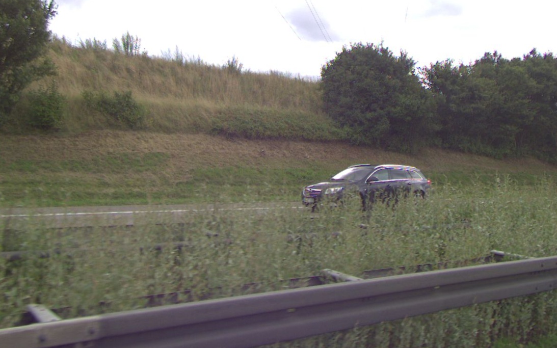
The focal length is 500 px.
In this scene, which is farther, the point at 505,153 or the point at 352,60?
the point at 505,153

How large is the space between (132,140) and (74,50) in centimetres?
1013

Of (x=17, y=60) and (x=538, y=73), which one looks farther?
(x=538, y=73)

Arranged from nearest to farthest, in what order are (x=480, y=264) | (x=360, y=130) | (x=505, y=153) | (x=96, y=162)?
(x=480, y=264) → (x=96, y=162) → (x=360, y=130) → (x=505, y=153)

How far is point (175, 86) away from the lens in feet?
94.9

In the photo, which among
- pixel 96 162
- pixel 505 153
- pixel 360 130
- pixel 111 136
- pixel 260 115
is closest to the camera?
pixel 96 162

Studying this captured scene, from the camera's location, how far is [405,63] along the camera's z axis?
3221 cm

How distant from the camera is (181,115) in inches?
941

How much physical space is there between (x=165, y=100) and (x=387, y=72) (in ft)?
47.8

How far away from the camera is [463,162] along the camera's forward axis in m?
33.2

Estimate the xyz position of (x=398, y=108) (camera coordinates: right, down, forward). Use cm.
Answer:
(692, -368, 2967)

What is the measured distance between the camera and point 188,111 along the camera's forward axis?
24.3 metres

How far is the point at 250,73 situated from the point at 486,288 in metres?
29.9

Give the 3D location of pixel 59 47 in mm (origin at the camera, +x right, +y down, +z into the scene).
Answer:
(-12508, -6975, 27722)

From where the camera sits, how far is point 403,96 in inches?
1174

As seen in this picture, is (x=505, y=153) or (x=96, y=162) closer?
(x=96, y=162)

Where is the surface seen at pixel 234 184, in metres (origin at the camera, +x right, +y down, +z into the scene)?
(-1.93, 0.41, 21.41)

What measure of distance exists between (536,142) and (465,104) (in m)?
11.7

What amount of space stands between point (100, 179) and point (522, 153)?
106 feet

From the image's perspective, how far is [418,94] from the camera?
3049 centimetres

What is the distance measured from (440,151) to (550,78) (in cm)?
1123

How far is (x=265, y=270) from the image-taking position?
3.55 m

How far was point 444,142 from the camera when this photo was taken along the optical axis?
34231 mm
